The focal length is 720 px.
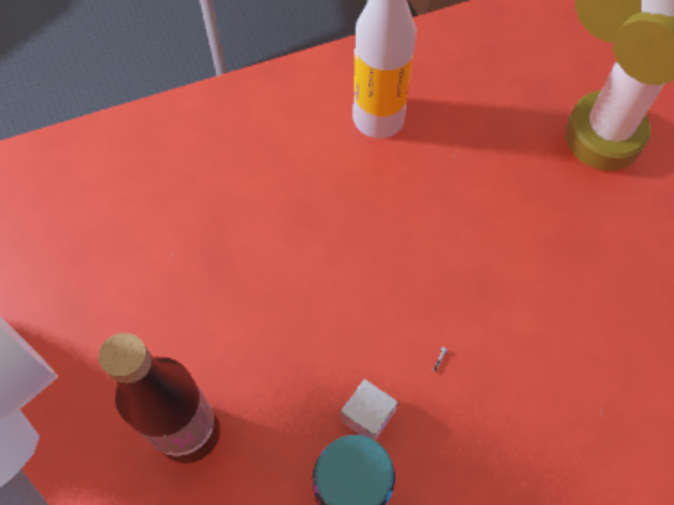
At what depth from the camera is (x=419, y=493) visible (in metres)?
0.67

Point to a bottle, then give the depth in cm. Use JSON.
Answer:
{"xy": [160, 399], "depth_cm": 54.1}

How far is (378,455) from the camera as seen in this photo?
554 millimetres

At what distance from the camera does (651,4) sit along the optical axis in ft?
2.15

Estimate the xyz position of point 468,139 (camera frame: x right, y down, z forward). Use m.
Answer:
(0.159, -0.131, 0.853)

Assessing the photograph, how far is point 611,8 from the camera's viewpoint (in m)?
0.69

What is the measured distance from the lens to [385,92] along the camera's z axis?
0.78 metres

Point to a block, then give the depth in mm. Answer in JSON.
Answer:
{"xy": [367, 410], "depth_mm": 666}

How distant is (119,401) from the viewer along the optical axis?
1.819ft

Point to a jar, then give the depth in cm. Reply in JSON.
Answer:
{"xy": [353, 482], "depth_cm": 54.4}

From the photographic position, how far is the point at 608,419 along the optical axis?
2.293ft

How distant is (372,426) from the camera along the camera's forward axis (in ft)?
2.16
